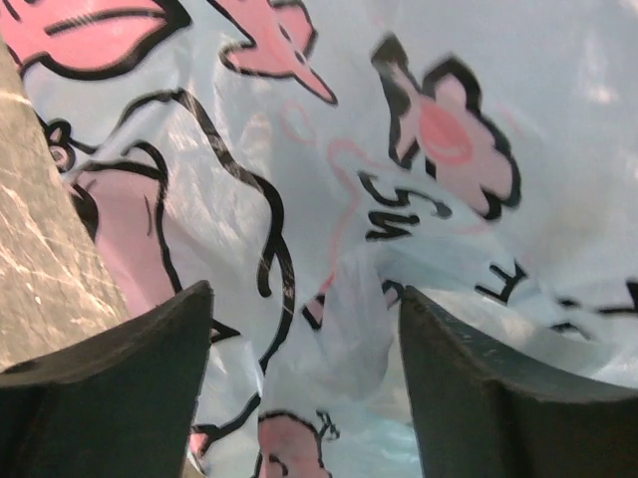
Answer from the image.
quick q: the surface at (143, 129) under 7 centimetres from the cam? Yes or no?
no
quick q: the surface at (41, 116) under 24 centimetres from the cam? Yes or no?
yes
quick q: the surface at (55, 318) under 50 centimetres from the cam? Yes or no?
yes
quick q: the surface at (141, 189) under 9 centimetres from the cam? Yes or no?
no
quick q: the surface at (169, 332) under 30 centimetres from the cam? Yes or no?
yes
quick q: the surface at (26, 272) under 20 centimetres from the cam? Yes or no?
no
